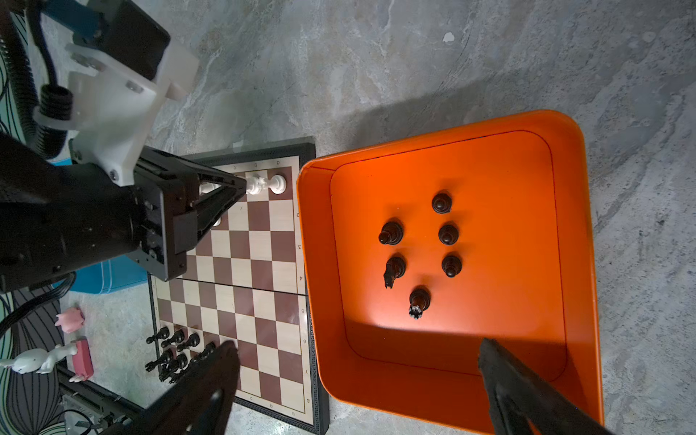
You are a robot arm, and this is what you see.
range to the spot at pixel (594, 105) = 17 centimetres.
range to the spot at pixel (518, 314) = 19 centimetres.
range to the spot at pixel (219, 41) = 29 centimetres.
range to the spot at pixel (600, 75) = 16 centimetres.
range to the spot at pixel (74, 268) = 13 centimetres.
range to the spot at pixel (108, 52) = 12 centimetres.
